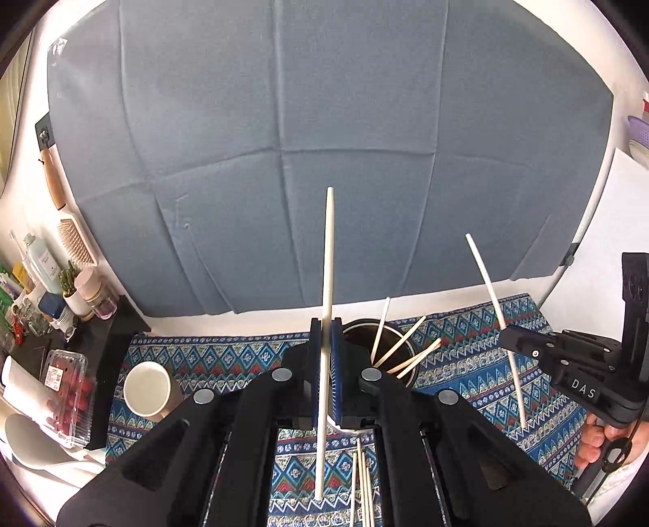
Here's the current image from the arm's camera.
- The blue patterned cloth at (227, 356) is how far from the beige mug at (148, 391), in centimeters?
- Roughly 16.4cm in a straight line.
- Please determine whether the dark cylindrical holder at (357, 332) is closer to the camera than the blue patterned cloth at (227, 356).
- yes
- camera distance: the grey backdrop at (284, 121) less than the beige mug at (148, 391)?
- yes
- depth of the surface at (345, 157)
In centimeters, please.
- It's roughly 29.4cm from the lens.
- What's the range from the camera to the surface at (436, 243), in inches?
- I'd estimate 16.0in.
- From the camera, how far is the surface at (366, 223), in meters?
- The camera is 0.364m from the surface at (366, 223).
